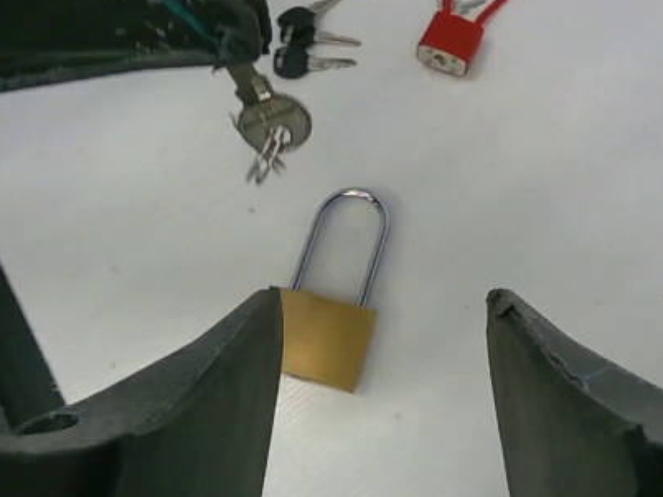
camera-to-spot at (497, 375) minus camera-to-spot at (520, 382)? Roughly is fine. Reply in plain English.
I'd say 0.02 m.
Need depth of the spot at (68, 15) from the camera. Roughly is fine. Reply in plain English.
Roughly 0.15 m from the viewpoint.
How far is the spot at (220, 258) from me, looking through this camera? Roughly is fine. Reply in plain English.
0.39 m, roughly.
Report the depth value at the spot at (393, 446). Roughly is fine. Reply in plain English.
0.34 m from the camera.
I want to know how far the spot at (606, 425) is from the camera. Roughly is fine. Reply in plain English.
Somewhere near 0.07 m.
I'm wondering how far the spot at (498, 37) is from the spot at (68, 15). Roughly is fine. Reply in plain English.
About 0.31 m.
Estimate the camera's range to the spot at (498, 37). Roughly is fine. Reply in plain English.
Estimated at 0.40 m.
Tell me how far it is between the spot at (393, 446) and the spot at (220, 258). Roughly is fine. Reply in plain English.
~0.15 m
